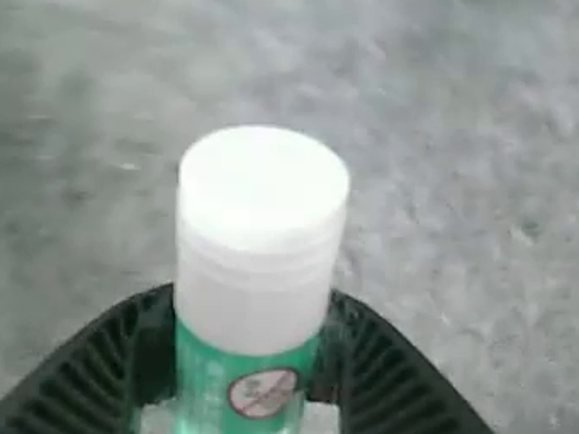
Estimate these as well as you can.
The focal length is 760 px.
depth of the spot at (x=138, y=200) 25.8 centimeters.
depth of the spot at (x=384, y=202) 24.9 centimeters.
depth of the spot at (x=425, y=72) 23.7 centimeters.
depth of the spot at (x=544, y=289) 25.0 centimeters.
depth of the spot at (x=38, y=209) 26.3 centimeters.
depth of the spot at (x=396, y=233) 25.1 centimeters.
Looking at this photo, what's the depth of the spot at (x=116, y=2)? 24.1 centimeters.
